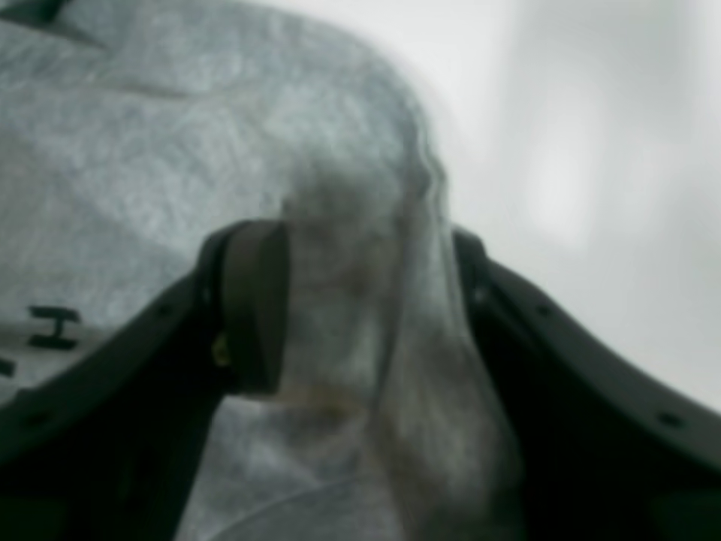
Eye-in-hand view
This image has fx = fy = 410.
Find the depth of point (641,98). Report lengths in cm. ~9.1 cm
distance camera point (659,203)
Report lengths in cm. ~8.8 cm
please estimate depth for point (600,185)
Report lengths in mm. ~92 mm
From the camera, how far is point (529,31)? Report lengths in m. ~0.101 m
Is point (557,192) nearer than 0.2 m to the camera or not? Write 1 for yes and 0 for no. 1
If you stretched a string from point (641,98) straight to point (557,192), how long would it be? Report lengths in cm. ~2.6 cm
